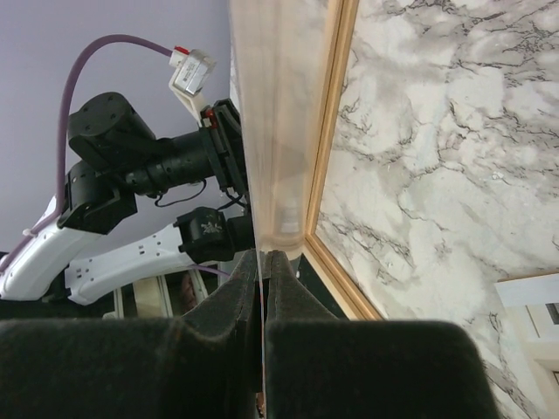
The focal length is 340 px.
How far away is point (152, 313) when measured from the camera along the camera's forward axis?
2.708m

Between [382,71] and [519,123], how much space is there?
132 millimetres

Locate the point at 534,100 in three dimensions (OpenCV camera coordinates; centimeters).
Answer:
(14.5, -6.3, 19.4)

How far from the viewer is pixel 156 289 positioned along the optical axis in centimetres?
280.8

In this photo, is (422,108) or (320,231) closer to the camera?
(422,108)

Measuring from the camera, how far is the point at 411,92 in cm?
27.4

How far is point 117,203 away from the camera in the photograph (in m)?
0.390

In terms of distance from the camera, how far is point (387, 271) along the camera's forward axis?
0.338 m

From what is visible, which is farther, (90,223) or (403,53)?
(90,223)

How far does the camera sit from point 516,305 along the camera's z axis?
0.706 ft

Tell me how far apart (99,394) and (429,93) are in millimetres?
284

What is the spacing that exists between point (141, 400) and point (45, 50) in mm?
743

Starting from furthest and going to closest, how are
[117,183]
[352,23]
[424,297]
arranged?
1. [117,183]
2. [352,23]
3. [424,297]

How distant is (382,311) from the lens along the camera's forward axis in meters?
0.356

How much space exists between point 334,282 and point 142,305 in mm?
2672

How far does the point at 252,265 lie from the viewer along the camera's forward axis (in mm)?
118

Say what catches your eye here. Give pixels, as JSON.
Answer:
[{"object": "clear pane", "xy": [279, 114]}]

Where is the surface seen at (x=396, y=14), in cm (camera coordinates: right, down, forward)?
(9.3, -16.0, 27.6)
